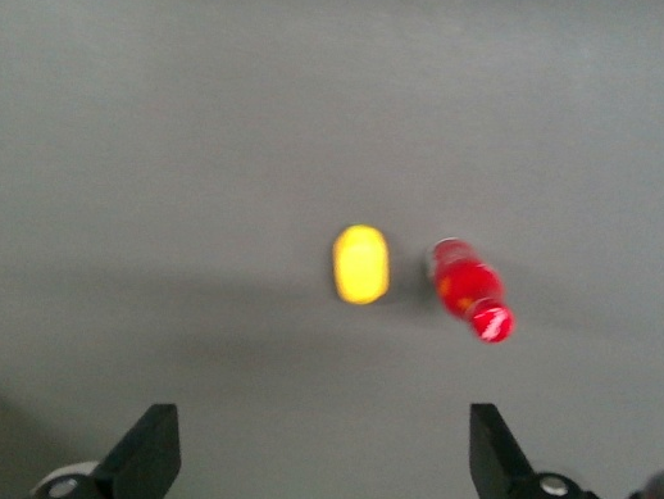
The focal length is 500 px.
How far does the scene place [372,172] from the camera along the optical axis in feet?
1.626

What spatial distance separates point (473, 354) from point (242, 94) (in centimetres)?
36.2

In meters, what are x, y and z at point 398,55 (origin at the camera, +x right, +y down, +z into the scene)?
(0.064, -0.187, 0.472)

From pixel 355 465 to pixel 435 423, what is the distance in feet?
0.338

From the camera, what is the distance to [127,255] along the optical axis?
1.731ft

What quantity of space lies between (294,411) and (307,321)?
107 mm

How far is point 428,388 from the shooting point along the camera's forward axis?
0.541 m

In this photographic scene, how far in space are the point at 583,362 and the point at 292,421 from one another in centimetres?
32.6

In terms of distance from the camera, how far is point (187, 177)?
0.507 m

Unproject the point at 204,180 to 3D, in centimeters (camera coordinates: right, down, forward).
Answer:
(-12.9, -7.1, 50.7)

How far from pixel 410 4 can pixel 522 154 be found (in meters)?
0.181

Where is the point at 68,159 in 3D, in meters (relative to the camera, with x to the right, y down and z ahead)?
(-0.269, -0.092, 0.510)

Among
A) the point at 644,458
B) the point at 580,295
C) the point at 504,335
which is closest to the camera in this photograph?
the point at 504,335

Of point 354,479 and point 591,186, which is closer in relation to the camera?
point 591,186

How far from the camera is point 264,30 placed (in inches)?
18.70

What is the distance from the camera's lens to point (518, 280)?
51.0cm

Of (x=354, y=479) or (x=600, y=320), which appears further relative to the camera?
(x=354, y=479)

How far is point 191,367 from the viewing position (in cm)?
55.0

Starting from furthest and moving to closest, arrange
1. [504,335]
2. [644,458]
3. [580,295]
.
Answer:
[644,458], [580,295], [504,335]

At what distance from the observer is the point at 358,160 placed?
494mm

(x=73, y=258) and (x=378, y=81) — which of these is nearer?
(x=378, y=81)

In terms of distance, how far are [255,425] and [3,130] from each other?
408 millimetres

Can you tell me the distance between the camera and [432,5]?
0.462 metres
